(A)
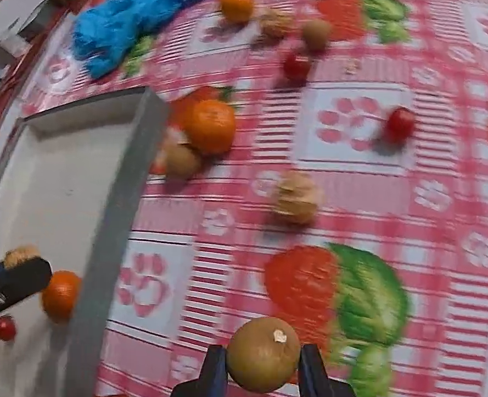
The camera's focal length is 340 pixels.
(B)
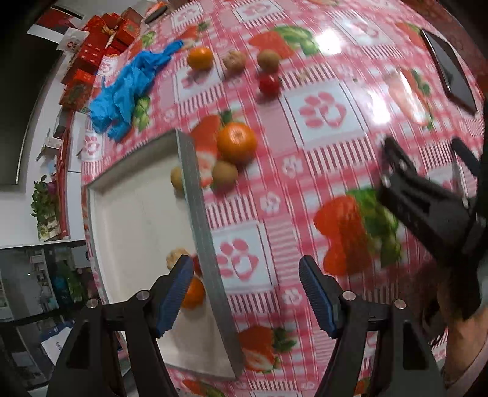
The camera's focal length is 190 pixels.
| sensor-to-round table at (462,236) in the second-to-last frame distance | 6.1 in |
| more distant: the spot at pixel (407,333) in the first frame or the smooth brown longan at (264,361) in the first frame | the spot at pixel (407,333) in the first frame |
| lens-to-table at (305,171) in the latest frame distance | 6.5 in |
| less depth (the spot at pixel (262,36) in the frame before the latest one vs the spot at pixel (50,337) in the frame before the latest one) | the spot at pixel (50,337) in the frame before the latest one |
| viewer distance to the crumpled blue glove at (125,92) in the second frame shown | 8.1 in |
